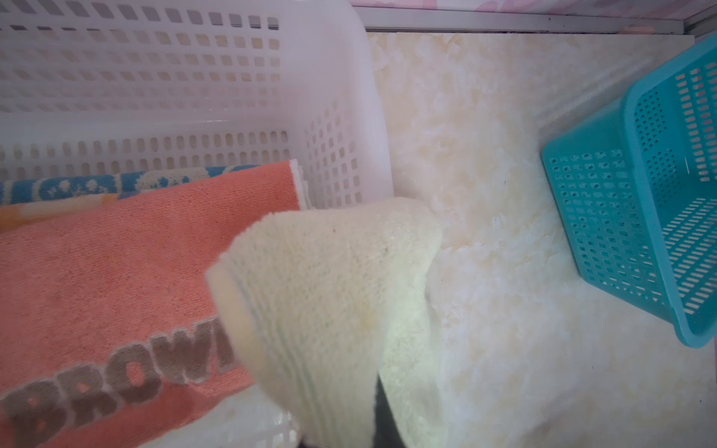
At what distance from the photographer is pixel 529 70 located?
322 mm

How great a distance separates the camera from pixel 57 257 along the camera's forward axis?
0.482ft

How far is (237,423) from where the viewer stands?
233mm

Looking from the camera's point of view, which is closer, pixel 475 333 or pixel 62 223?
pixel 62 223

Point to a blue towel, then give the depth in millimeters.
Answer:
(77, 186), 174 millimeters

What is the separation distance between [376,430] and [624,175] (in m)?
0.336

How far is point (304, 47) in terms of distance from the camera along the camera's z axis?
0.156 meters

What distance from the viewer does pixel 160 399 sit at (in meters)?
0.167

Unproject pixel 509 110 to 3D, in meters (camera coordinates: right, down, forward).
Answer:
(0.200, -0.132, 0.315)

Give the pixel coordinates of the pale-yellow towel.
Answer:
[333, 294]

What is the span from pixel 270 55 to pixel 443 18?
0.798ft

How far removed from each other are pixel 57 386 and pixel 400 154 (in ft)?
1.018

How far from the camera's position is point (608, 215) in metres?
0.277

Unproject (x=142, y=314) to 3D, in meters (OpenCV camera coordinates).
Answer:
(-0.137, 0.056, 0.165)

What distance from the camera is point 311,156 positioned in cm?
22.1

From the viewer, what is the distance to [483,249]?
0.308 meters

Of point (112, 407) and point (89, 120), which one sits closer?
point (112, 407)

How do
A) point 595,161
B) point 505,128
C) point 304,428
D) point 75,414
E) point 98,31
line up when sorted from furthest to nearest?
1. point 505,128
2. point 595,161
3. point 75,414
4. point 98,31
5. point 304,428

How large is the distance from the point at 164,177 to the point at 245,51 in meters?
0.106
